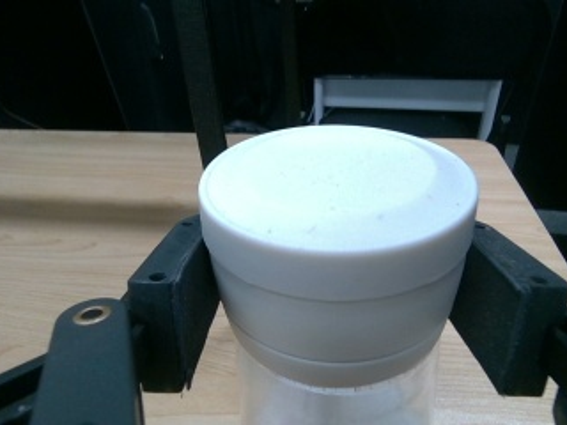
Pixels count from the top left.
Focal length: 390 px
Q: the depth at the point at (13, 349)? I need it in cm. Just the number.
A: 23.6
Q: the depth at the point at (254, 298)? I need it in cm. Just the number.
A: 7.2
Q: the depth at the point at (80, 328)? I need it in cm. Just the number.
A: 6.4
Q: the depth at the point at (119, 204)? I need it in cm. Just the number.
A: 37.9
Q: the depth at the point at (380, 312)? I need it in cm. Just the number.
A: 6.7
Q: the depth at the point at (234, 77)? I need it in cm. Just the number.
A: 197.2
